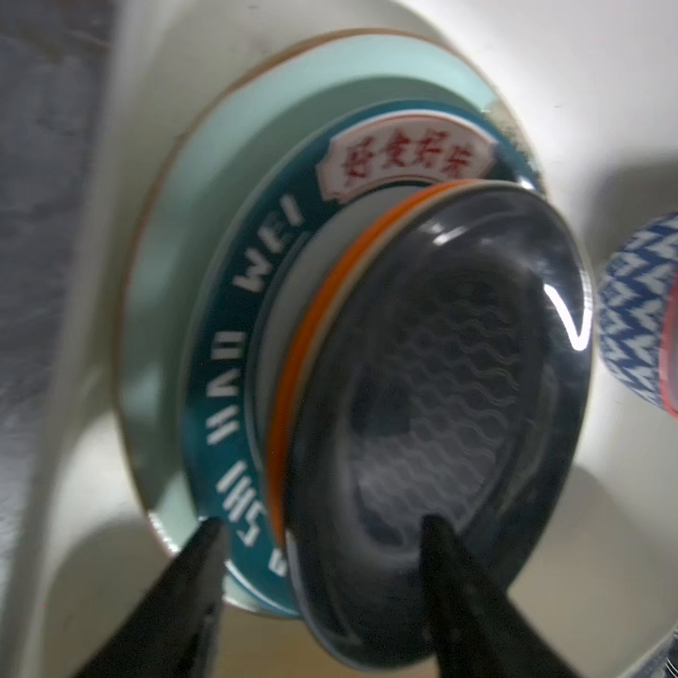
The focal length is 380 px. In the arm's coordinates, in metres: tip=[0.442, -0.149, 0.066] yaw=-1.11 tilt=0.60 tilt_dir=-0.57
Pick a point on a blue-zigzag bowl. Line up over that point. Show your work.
Blue-zigzag bowl: at (631, 317)
Going straight down, the gripper lands at: (316, 530)
Gap right in the picture ≈ 0.200 m
Gap up in the picture ≈ 0.032 m
Picture right, in the arm's axes = (cos(yaw), sin(yaw)) = (cos(-1.11), sin(-1.11)) = (0.445, -0.896)
Picture up, in the arm's axes = (-sin(yaw), cos(yaw)) = (0.896, 0.445)
Move = gap right × picture right + gap up × picture up = 0.200 × (0.445, -0.896) + 0.032 × (0.896, 0.445) = (0.118, -0.165) m
Goal = tip + move = (0.442, -0.149) + (0.118, -0.165) = (0.560, -0.314) m
Distance to move = √(0.118² + (-0.165)²) = 0.203 m
Lined up before the move (within 0.02 m)? 0.203 ≥ 0.02, so no
